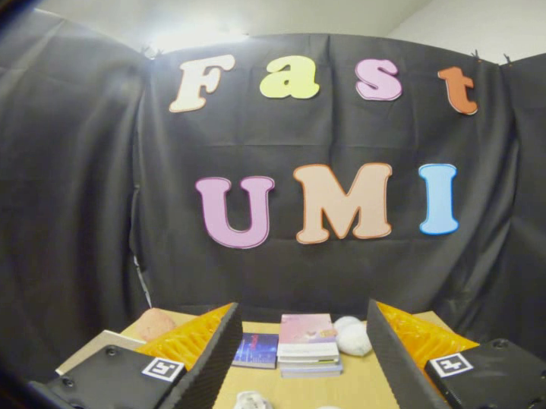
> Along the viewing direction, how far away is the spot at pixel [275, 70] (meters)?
0.899 m
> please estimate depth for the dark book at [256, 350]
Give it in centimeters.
60.7 cm
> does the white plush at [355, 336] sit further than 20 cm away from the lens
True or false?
true
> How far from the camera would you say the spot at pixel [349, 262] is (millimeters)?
883 mm
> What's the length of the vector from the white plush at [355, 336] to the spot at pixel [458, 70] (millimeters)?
1325 mm
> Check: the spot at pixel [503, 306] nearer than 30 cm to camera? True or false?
false
